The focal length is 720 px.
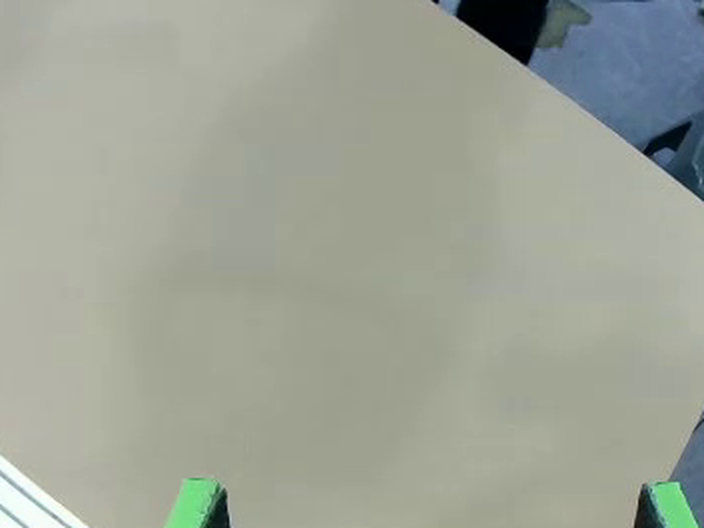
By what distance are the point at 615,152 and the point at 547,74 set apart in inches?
45.25

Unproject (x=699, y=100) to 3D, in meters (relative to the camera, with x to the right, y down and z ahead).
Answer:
(0.959, -0.467, 1.815)

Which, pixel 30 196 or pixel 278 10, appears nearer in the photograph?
pixel 30 196

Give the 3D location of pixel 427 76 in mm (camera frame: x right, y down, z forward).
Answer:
(73, -186, 695)

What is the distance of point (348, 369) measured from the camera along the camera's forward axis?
0.615 metres

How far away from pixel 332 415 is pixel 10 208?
0.347 meters

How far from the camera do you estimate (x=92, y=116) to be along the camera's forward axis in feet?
2.108

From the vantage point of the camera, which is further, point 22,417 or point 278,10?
point 278,10

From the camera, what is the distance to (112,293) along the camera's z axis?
60.6cm

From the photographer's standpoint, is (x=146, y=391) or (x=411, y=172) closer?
(x=146, y=391)

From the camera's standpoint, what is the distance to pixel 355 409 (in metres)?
0.607

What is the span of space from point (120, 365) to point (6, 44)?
346mm

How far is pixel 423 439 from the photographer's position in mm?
607

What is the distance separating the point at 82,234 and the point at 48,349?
0.347ft

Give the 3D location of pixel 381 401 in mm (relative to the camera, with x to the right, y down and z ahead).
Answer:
(25, 118, 611)

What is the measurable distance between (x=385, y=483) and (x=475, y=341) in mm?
149

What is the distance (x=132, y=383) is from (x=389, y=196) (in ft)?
0.930

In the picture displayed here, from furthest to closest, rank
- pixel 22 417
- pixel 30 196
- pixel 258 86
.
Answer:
pixel 258 86 > pixel 30 196 > pixel 22 417

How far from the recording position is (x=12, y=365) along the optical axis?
1.902 feet

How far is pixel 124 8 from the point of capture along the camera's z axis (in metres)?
0.674

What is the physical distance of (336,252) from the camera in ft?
2.096

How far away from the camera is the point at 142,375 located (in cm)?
59.3

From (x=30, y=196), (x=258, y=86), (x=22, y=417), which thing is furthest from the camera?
(x=258, y=86)
